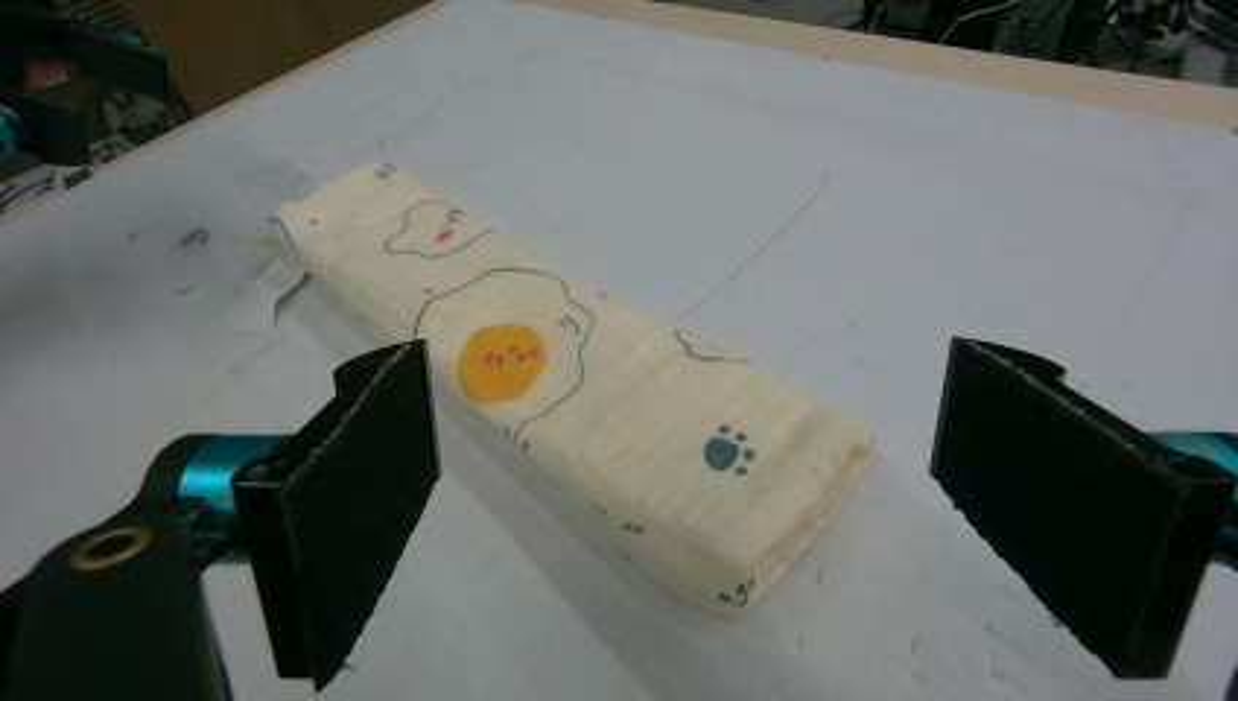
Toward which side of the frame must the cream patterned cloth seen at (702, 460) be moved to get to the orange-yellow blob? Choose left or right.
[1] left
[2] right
[1]

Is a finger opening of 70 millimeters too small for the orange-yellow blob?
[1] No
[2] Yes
[1]

